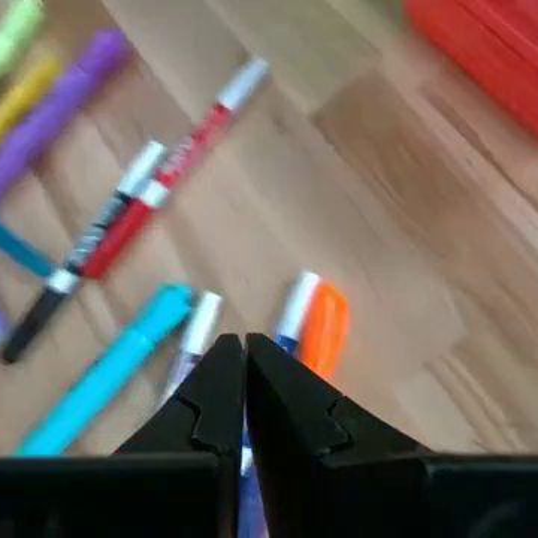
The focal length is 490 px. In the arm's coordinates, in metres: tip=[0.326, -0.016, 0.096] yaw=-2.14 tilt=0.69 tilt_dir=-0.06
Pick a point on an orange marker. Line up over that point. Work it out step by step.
Orange marker: at (326, 329)
Spot straight below the gripper: (321, 369)
Gap right in the image ≈ 0.004 m
Gap up in the image ≈ 0.016 m
Image right, in the arm's axes = (cos(yaw), sin(yaw)) = (cos(-2.14), sin(-2.14)) = (-0.539, -0.842)
Image up, in the arm's axes = (-sin(yaw), cos(yaw)) = (0.842, -0.539)
Move = gap right × image right + gap up × image up = 0.004 × (-0.539, -0.842) + 0.016 × (0.842, -0.539) = (0.011, -0.012) m
New position = tip + move = (0.326, -0.016) + (0.011, -0.012) = (0.337, -0.028) m
Distance to move = √(0.011² + (-0.012)²) = 0.016 m
Lined up already (within 0.02 m)? 0.016 < 0.02, so yes
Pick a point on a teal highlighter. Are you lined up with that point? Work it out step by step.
Teal highlighter: at (166, 308)
Spot straight below the gripper: (321, 369)
Gap right in the image ≈ -0.065 m
Gap up in the image ≈ 0.027 m
Image right, in the arm's axes = (cos(yaw), sin(yaw)) = (cos(-2.14), sin(-2.14)) = (-0.539, -0.842)
Image up, in the arm's axes = (-sin(yaw), cos(yaw)) = (0.842, -0.539)
Move = gap right × image right + gap up × image up = -0.065 × (-0.539, -0.842) + 0.027 × (0.842, -0.539) = (0.058, 0.040) m
New position = tip + move = (0.326, -0.016) + (0.058, 0.040) = (0.384, 0.024) m
Distance to move = √(0.058² + 0.040²) = 0.070 m
Lined up (within 0.02 m)? 0.070 ≥ 0.02, so no
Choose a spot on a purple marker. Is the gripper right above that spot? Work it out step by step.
Purple marker: at (27, 142)
Spot straight below the gripper: (321, 369)
Gap right in the image ≈ -0.145 m
Gap up in the image ≈ 0.121 m
Image right, in the arm's axes = (cos(yaw), sin(yaw)) = (cos(-2.14), sin(-2.14)) = (-0.539, -0.842)
Image up, in the arm's axes = (-sin(yaw), cos(yaw)) = (0.842, -0.539)
Move = gap right × image right + gap up × image up = -0.145 × (-0.539, -0.842) + 0.121 × (0.842, -0.539) = (0.180, 0.057) m
New position = tip + move = (0.326, -0.016) + (0.180, 0.057) = (0.506, 0.041) m
Distance to move = √(0.180² + 0.057²) = 0.189 m
Lined up (within 0.02 m)? 0.189 ≥ 0.02, so no
